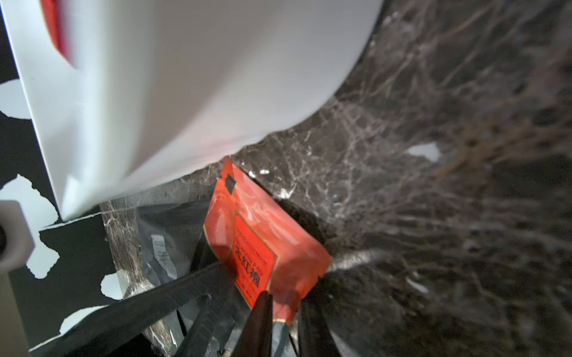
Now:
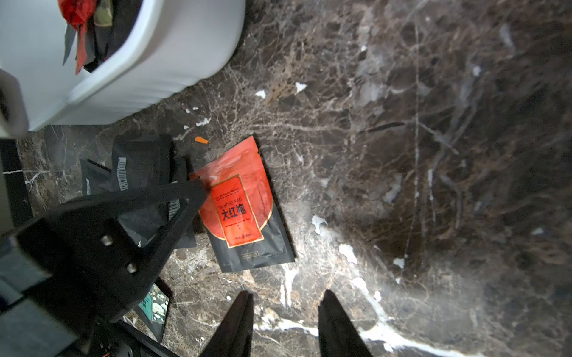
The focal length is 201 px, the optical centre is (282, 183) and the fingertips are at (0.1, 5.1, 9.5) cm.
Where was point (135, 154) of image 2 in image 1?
[174, 231]
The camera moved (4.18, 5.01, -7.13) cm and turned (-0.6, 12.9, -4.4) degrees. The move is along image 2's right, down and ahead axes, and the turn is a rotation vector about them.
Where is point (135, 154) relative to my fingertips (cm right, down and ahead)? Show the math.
Same point in image 1: (174, 231)
Lens distortion: small
Without the rotation = (174, 231) rotated by (0.6, -12.9, 4.4) degrees = (103, 225)
Disparity in y = 225 - 154 = 71 px
Pixels from centre = 225 - 183 = 42 px
Depth = (focal length × move down - pixels from centre × move ahead) / disparity = (201 × 5.01 - 42 × (-7.13)) / 71 = (1007.01 - (-299.46)) / 71 = 1306.47 / 71 = 18.4 cm
Right of the camera ≈ -13.5 cm
Down from the camera ≈ -2.5 cm
From the fingertips = (right, down, depth) - fingertips = (-13.5, -2.5, 18.4) - (0.1, 5.1, 9.5) = (-13.6, -7.6, 8.9) cm
Would closing now pinch that exact spot? no
